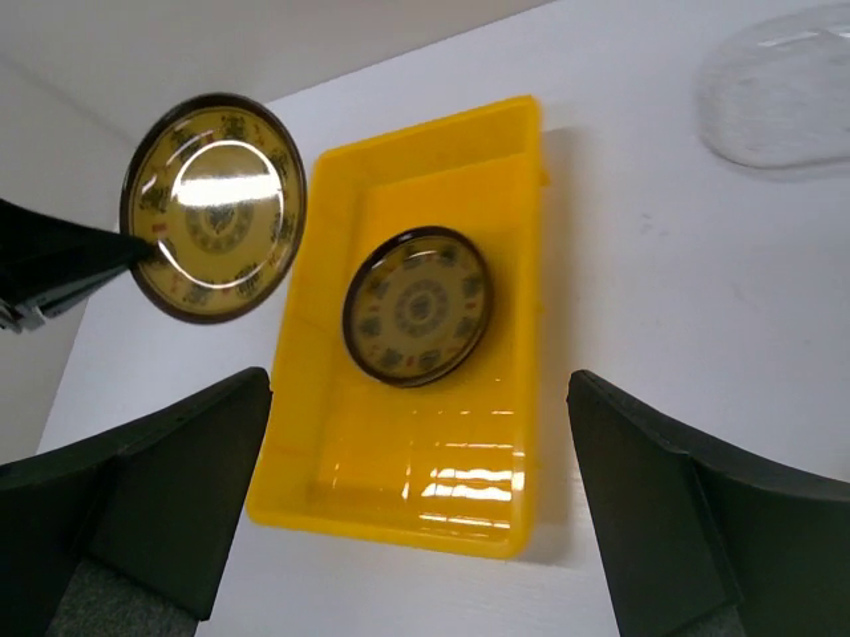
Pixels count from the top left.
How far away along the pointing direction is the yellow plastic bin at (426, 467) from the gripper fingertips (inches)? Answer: 4.0
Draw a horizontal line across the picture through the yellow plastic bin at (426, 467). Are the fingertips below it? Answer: no
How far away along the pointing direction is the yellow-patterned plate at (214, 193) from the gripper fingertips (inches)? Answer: 8.0
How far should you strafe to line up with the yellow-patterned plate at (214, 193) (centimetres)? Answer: left: 14.4
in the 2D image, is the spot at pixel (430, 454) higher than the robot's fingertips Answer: no
